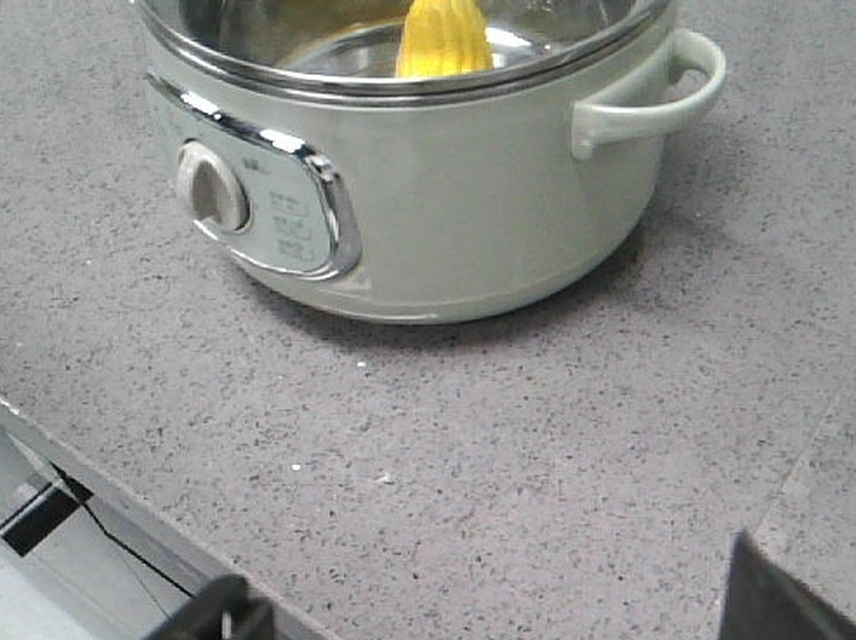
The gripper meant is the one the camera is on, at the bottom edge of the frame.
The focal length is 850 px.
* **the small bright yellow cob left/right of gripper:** left
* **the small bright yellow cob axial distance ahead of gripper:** 353 millimetres
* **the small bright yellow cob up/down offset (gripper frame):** up 85 millimetres
